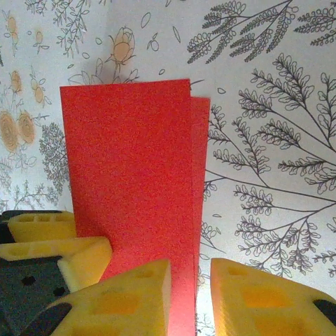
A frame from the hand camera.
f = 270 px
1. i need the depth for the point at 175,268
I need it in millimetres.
~160 mm
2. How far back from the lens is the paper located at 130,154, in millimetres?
~156 mm
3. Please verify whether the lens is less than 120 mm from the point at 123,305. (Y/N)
Y
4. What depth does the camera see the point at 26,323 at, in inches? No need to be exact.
~6 in
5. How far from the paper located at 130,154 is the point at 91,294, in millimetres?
~96 mm
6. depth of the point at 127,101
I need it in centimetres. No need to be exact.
~15 cm
